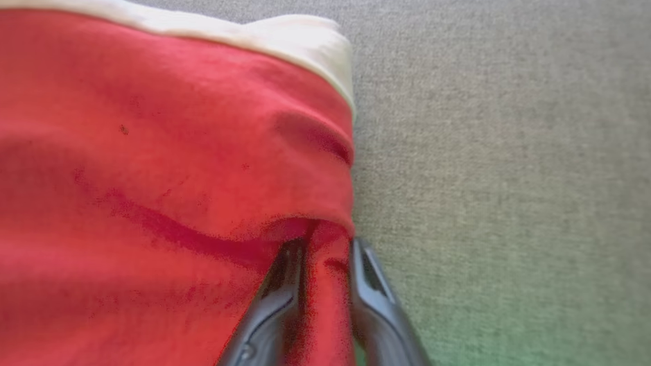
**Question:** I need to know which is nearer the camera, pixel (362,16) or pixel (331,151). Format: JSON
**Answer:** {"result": "pixel (331,151)"}

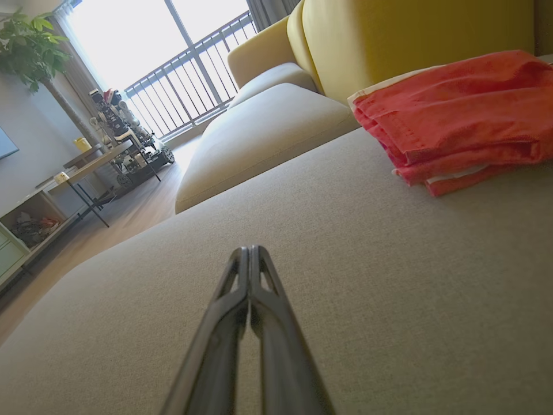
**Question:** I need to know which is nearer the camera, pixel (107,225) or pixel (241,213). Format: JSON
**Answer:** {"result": "pixel (241,213)"}

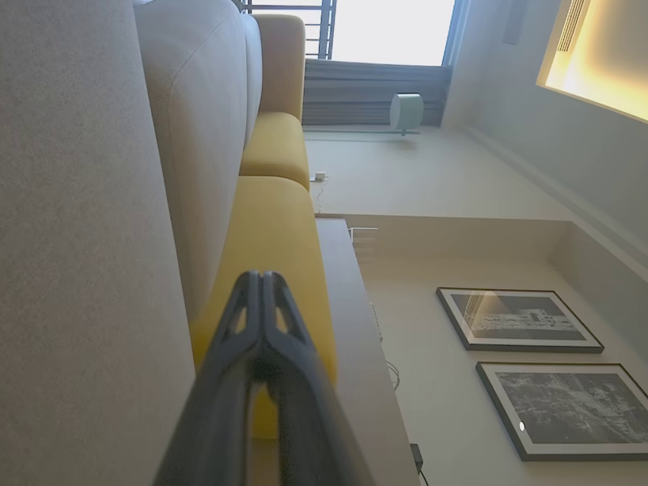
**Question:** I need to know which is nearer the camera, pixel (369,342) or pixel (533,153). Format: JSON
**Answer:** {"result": "pixel (369,342)"}

